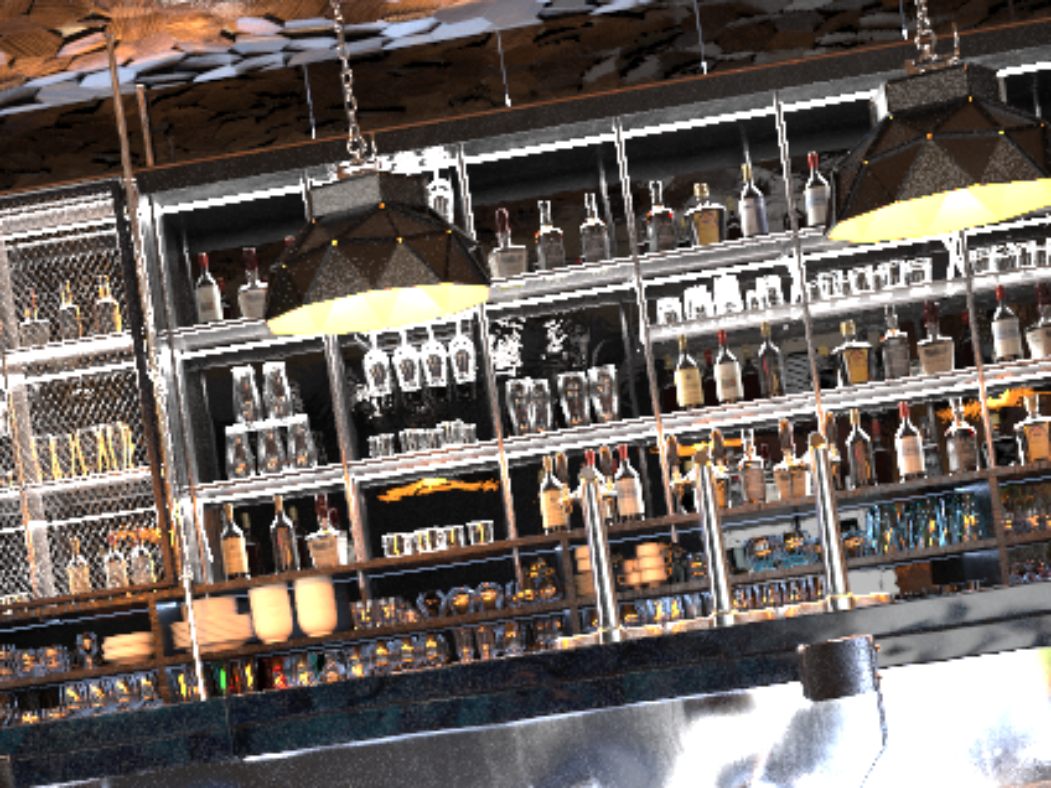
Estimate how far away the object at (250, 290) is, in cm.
809.9
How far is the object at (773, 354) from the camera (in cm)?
794.3
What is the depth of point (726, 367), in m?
7.943
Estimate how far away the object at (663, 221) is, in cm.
796.4
